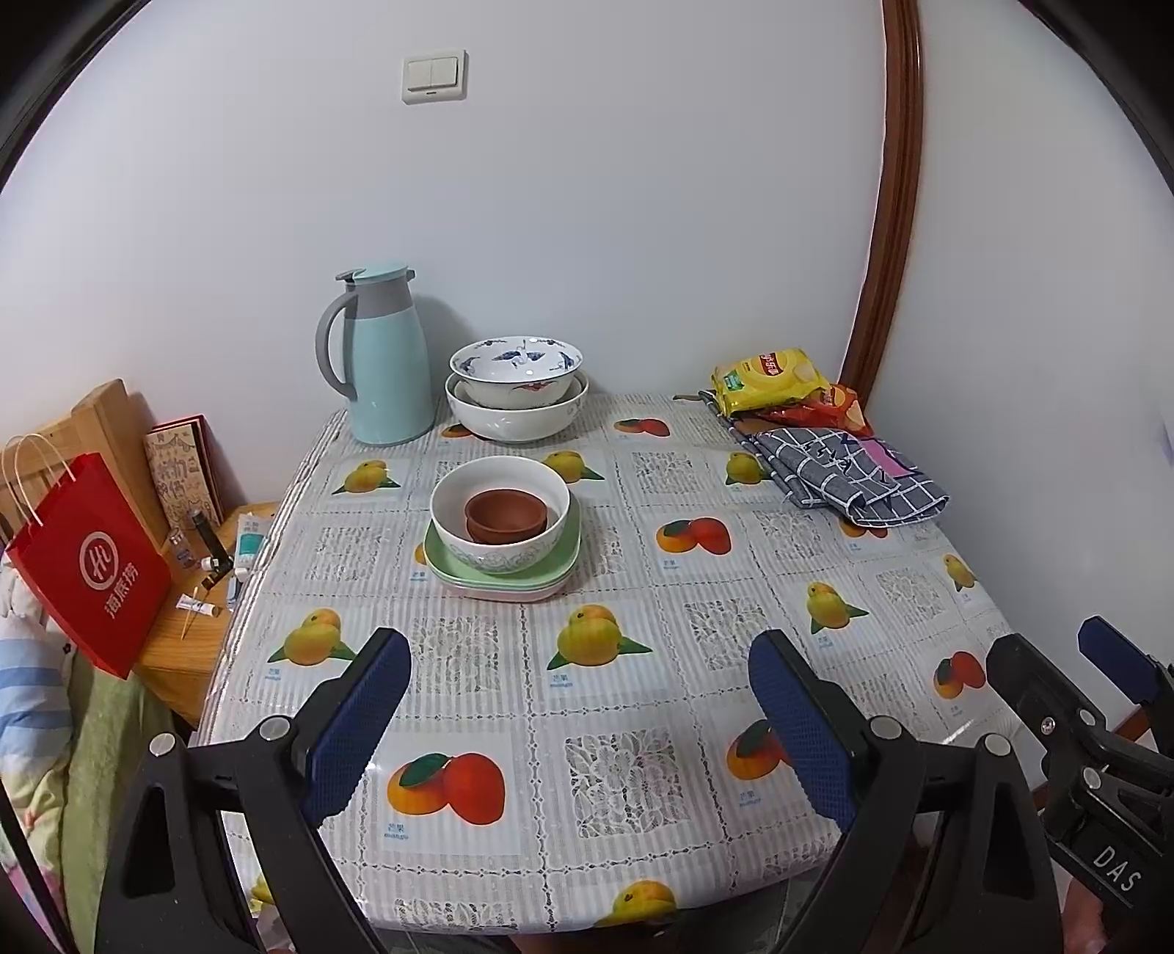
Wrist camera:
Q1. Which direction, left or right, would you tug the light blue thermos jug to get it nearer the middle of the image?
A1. Right

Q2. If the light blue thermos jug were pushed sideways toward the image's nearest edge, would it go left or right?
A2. Left

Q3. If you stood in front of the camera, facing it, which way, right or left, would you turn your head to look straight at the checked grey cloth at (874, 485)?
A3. Left

